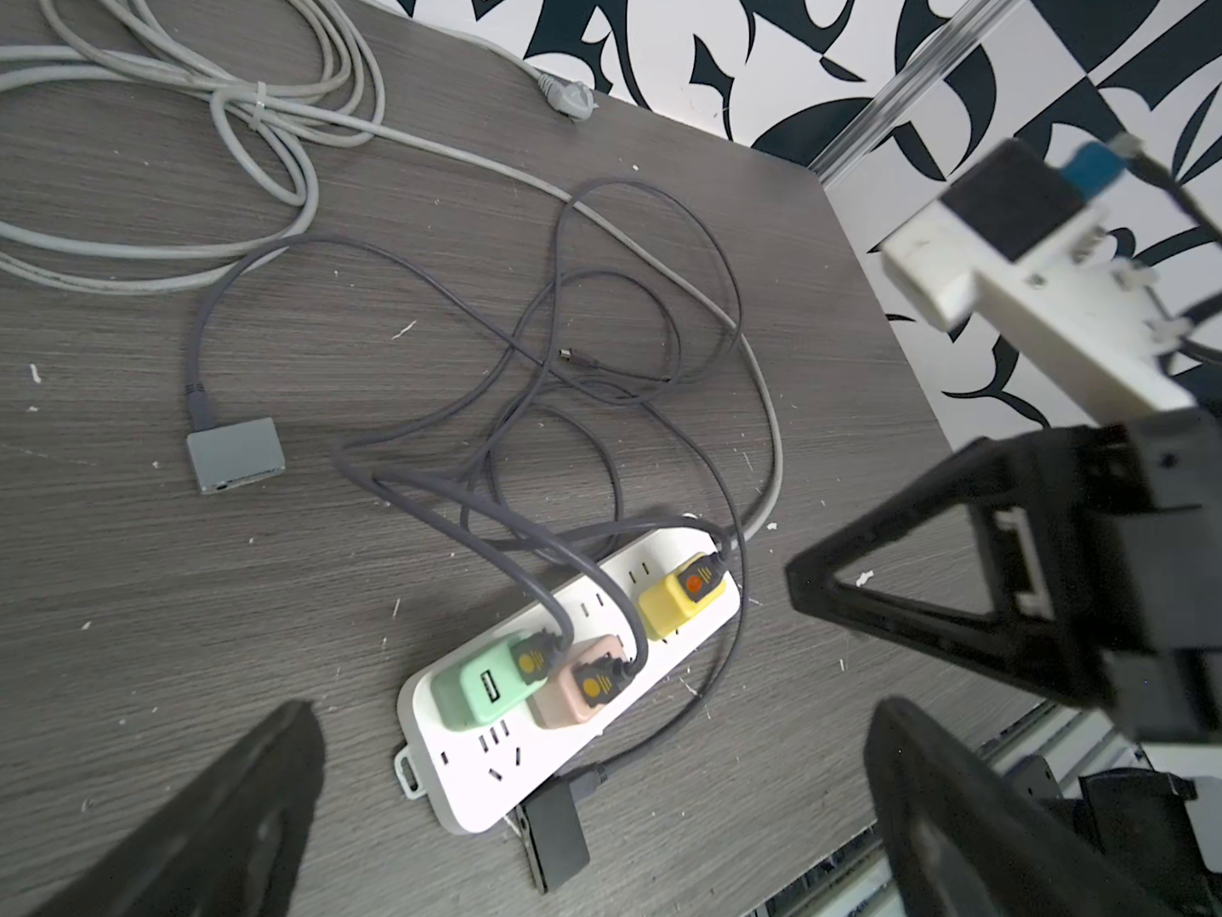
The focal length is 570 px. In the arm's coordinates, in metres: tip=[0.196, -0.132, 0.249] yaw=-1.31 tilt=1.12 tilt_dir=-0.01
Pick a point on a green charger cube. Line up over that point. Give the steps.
Green charger cube: at (480, 686)
Spot straight below the gripper: (338, 788)
Gap right in the picture ~ 0.040 m
Gap up in the picture ~ 0.034 m
Picture right, in the arm's axes = (cos(yaw), sin(yaw)) = (cos(-1.31), sin(-1.31)) = (0.258, -0.966)
Picture up, in the arm's axes = (-sin(yaw), cos(yaw)) = (0.966, 0.258)
Move = gap right * picture right + gap up * picture up = 0.040 * (0.258, -0.966) + 0.034 * (0.966, 0.258) = (0.043, -0.030) m
Target = tip + move = (0.196, -0.132) + (0.043, -0.030) = (0.239, -0.162) m
Length of the move = sqrt(0.043**2 + (-0.030)**2) = 0.052 m
Lined up already (within 0.02 m)? 0.052 >= 0.02, so no
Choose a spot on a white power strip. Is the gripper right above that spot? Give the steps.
White power strip: at (475, 771)
Spot straight below the gripper: (338, 788)
Gap right in the picture ~ 0.058 m
Gap up in the picture ~ 0.006 m
Picture right, in the arm's axes = (cos(yaw), sin(yaw)) = (cos(-1.31), sin(-1.31)) = (0.258, -0.966)
Picture up, in the arm's axes = (-sin(yaw), cos(yaw)) = (0.966, 0.258)
Move = gap right * picture right + gap up * picture up = 0.058 * (0.258, -0.966) + 0.006 * (0.966, 0.258) = (0.021, -0.054) m
Target = tip + move = (0.196, -0.132) + (0.021, -0.054) = (0.217, -0.186) m
Length of the move = sqrt(0.021**2 + (-0.054)**2) = 0.058 m
Lined up (within 0.02 m)? 0.058 >= 0.02, so no
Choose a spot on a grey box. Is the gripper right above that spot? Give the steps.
Grey box: at (237, 456)
Spot straight below the gripper: (338, 788)
Gap right in the picture ~ -0.082 m
Gap up in the picture ~ 0.134 m
Picture right, in the arm's axes = (cos(yaw), sin(yaw)) = (cos(-1.31), sin(-1.31)) = (0.258, -0.966)
Picture up, in the arm's axes = (-sin(yaw), cos(yaw)) = (0.966, 0.258)
Move = gap right * picture right + gap up * picture up = -0.082 * (0.258, -0.966) + 0.134 * (0.966, 0.258) = (0.108, 0.114) m
Target = tip + move = (0.196, -0.132) + (0.108, 0.114) = (0.304, -0.018) m
Length of the move = sqrt(0.108**2 + 0.114**2) = 0.157 m
Lined up (within 0.02 m)? 0.157 >= 0.02, so no
